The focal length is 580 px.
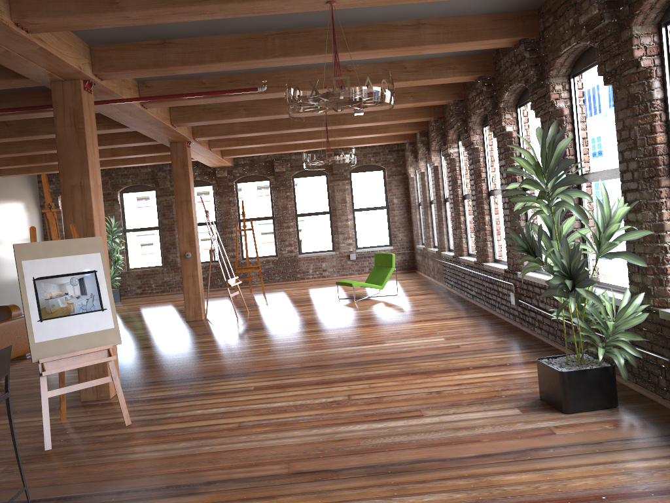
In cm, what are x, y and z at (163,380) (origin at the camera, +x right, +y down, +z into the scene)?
(-181, 164, 612)

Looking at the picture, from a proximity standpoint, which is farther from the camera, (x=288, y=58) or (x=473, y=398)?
(x=288, y=58)

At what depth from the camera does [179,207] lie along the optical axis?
9.95 m

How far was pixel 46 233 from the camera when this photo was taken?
14669 mm

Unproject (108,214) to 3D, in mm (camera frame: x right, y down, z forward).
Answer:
(-5754, -258, 14710)

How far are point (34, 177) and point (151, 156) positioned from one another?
3.82m

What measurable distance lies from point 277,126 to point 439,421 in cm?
679

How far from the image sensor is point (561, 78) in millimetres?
5542

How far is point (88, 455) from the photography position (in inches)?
164

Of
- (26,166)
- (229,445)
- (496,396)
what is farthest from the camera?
(26,166)

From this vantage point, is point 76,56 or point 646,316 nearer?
point 646,316

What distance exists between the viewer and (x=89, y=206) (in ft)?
18.2

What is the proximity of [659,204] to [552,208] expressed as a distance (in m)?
0.73

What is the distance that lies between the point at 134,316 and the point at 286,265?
449 centimetres

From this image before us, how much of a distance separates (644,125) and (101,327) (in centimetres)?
451

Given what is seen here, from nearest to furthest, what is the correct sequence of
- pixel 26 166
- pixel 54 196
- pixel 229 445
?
pixel 229 445, pixel 26 166, pixel 54 196

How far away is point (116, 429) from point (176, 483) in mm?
1360

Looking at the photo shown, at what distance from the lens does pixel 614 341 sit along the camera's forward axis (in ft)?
13.7

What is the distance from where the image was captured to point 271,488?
11.1 feet

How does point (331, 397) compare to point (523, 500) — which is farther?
point (331, 397)

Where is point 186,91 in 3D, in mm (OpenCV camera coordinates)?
(-1796, -1614, 7023)

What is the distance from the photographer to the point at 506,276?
24.6ft

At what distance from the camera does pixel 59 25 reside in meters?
4.25
